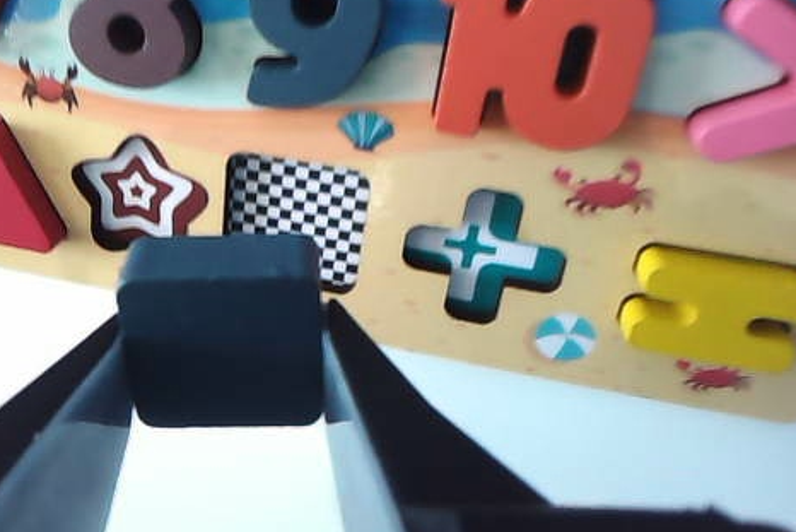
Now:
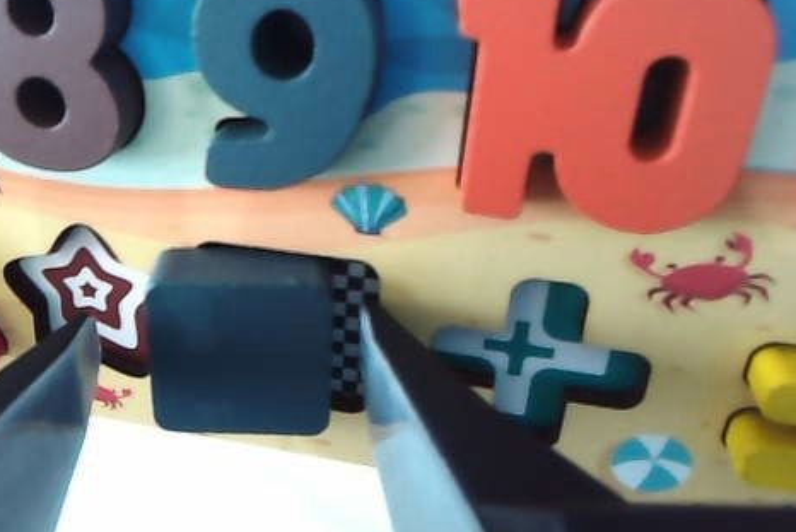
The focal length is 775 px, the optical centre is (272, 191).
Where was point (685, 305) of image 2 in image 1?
[593, 211]
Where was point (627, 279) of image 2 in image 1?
[551, 191]
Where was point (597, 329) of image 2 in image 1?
[528, 230]
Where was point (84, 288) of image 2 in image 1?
[133, 189]
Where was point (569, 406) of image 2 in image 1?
[505, 290]
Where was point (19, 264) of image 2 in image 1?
[83, 168]
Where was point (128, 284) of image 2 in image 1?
[170, 188]
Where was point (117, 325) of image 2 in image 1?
[157, 221]
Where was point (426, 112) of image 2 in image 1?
[413, 58]
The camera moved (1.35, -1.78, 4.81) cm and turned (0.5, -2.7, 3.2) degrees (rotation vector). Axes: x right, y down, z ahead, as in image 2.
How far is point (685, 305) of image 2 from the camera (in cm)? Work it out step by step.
Match in image 1: (593, 211)
Lens distortion: small
With the camera's turn undone = (593, 211) rotated by (-0.5, 2.7, -3.2) degrees = (638, 199)
Shift in y = 199 - 305 = -106 px
Pixels from centre = 199 - 191 = 8 px
Depth = (focal length * move down - pixels from centre * move ahead) / shift = (775 * (-1.78) - 8 * 4.81) / (-106) = (-1379.5 - 38.48) / (-106) = -1417.98 / (-106) = 13.4 cm
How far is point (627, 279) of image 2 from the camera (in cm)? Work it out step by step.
Match in image 1: (551, 191)
Lens distortion: small
With the camera's turn undone = (551, 191) rotated by (-0.5, 2.7, -3.2) degrees = (593, 181)
Shift in y = 181 - 279 = -98 px
Pixels from centre = 181 - 191 = -10 px
Depth = (focal length * move down - pixels from centre * move ahead) / shift = (775 * (-1.78) - (-10) * 4.81) / (-98) = (-1379.5 - (-48.1)) / (-98) = -1331.4 / (-98) = 13.6 cm
